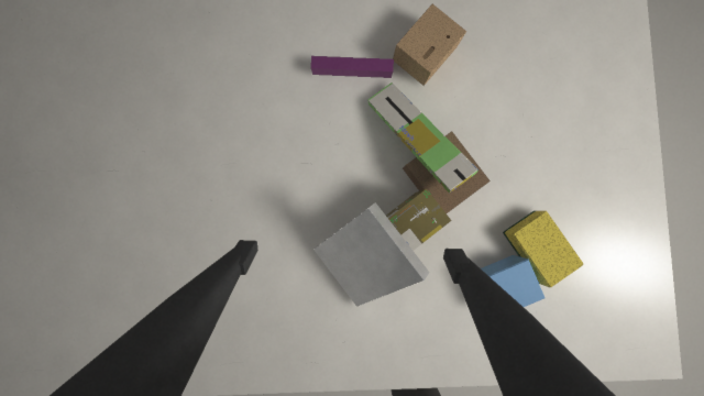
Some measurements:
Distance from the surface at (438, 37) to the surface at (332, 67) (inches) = 5.9
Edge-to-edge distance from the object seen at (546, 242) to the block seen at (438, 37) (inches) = 9.4
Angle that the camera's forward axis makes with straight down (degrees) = 3
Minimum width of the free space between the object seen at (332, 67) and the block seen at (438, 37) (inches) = 0.3
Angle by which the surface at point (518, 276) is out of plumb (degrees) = 90
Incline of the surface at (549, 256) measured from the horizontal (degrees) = 0
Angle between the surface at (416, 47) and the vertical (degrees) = 90
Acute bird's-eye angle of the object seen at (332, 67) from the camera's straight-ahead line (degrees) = 83
